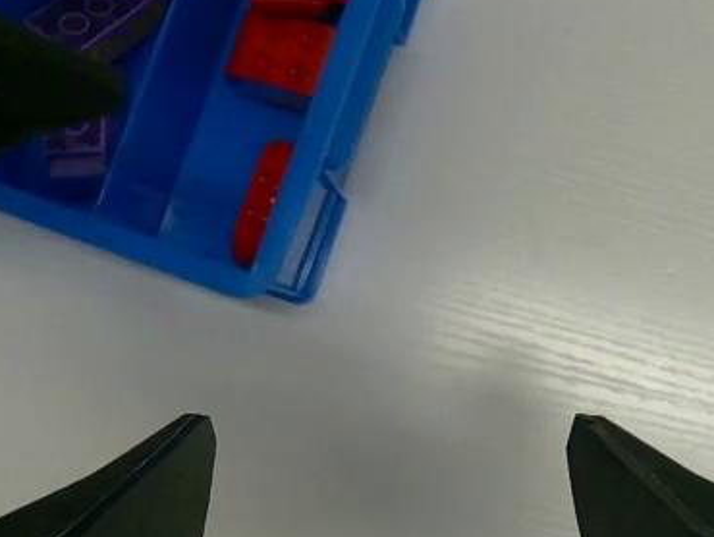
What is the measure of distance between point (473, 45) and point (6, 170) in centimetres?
22.7

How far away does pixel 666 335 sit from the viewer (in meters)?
0.334

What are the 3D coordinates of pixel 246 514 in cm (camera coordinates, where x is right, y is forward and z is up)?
(-5.3, 35.9, -11.8)

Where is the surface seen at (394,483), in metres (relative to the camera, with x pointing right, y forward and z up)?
(0.018, 0.348, -0.100)

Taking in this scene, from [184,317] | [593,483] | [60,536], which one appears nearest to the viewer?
[60,536]

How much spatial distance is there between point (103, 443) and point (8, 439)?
2.02 inches

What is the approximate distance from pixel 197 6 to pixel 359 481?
231 millimetres

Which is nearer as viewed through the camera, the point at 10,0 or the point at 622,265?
the point at 622,265

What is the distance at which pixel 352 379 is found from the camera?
35.8cm

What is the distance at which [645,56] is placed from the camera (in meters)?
0.352

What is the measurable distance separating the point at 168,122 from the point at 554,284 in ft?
0.638

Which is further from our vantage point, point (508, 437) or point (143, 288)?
point (143, 288)

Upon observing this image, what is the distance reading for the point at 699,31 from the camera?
349mm

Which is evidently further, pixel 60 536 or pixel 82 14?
pixel 82 14

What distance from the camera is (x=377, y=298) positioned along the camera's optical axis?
14.20 inches

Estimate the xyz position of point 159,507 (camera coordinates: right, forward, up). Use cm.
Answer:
(-3.0, 11.4, -3.6)

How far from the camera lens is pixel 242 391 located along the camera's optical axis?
36.7 cm

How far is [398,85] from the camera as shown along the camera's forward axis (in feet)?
1.223

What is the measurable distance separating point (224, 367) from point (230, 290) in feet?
0.300

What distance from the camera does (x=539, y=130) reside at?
35.7cm

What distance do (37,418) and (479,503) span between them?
22.3cm

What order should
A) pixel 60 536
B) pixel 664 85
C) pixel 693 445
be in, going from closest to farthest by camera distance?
pixel 60 536 → pixel 693 445 → pixel 664 85

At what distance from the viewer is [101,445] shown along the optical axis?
1.237ft
